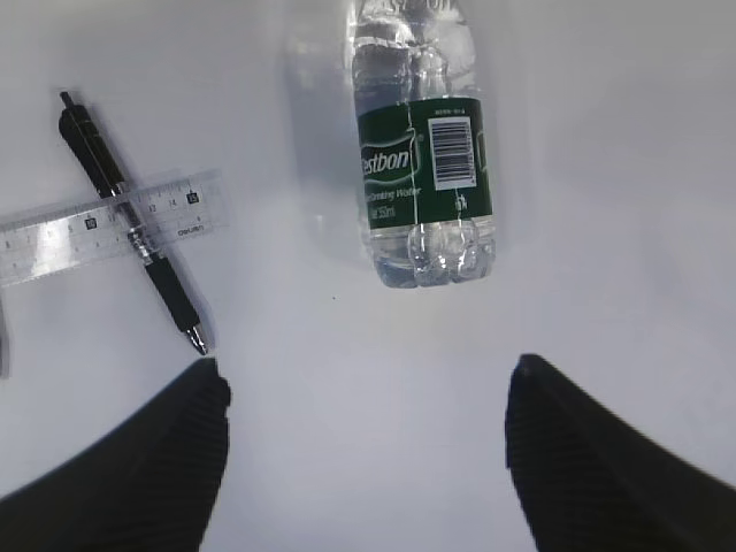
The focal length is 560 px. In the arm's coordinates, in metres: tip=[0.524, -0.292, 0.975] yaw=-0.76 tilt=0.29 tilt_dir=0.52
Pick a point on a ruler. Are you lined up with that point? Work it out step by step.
Ruler: at (54, 240)
Spot straight below the gripper: (329, 249)
Gap right in the picture ≈ -0.134 m
Gap up in the picture ≈ 0.008 m
Picture right, in the arm's axes = (cos(yaw), sin(yaw)) = (cos(-0.76), sin(-0.76)) = (0.725, -0.689)
Picture up, in the arm's axes = (-sin(yaw), cos(yaw)) = (0.689, 0.725)
Move = gap right × picture right + gap up × picture up = -0.134 × (0.725, -0.689) + 0.008 × (0.689, 0.725) = (-0.092, 0.098) m
Target = tip + move = (0.524, -0.292) + (-0.092, 0.098) = (0.432, -0.194) m
Distance to move = √((-0.092)² + 0.098²) = 0.134 m
Lined up (within 0.02 m)? 0.134 ≥ 0.02, so no
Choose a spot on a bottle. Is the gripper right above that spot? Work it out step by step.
Bottle: at (418, 106)
Spot straight below the gripper: (329, 249)
Gap right in the picture ≈ 0.037 m
Gap up in the picture ≈ 0.070 m
Picture right, in the arm's axes = (cos(yaw), sin(yaw)) = (cos(-0.76), sin(-0.76)) = (0.725, -0.689)
Picture up, in the arm's axes = (-sin(yaw), cos(yaw)) = (0.689, 0.725)
Move = gap right × picture right + gap up × picture up = 0.037 × (0.725, -0.689) + 0.070 × (0.689, 0.725) = (0.075, 0.025) m
Target = tip + move = (0.524, -0.292) + (0.075, 0.025) = (0.599, -0.267) m
Distance to move = √(0.075² + 0.025²) = 0.079 m
Lined up (within 0.02 m)? 0.079 ≥ 0.02, so no
